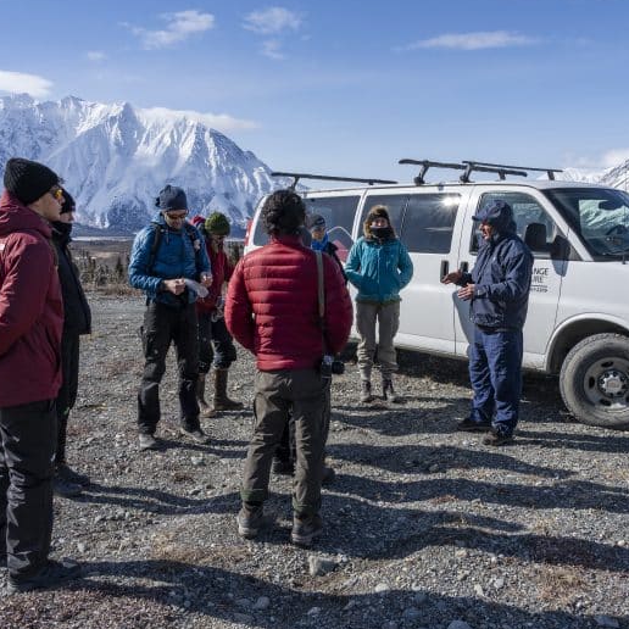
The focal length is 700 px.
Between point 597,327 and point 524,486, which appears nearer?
point 524,486

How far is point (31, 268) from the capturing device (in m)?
3.53

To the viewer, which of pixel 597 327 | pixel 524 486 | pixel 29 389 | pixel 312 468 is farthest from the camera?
pixel 597 327

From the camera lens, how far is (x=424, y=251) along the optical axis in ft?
25.8

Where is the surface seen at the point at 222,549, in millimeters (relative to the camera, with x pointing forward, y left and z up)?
(4313, 560, -1428)

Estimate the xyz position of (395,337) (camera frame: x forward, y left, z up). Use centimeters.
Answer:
(801, -92, -26)

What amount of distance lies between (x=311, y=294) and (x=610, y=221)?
3.91 meters

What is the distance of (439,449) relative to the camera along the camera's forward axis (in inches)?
239

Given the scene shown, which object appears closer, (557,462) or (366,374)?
(557,462)

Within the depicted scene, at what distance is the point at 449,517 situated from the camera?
15.4 feet

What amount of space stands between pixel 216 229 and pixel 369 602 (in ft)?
13.3

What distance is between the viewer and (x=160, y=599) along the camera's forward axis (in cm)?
376

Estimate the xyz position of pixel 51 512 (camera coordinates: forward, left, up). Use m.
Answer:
(3.88, 1.44, -1.08)

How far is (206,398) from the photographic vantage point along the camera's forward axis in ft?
26.6

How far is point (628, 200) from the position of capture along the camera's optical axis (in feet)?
23.3

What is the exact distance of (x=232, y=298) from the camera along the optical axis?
4.34 meters

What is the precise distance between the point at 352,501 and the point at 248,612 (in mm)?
1482

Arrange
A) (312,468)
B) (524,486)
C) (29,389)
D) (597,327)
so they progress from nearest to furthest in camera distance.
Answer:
(29,389), (312,468), (524,486), (597,327)

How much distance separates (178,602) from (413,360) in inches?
249

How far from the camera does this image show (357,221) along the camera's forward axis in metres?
8.70

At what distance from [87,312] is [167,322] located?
3.21 feet

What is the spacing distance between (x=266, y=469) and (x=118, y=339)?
826 centimetres
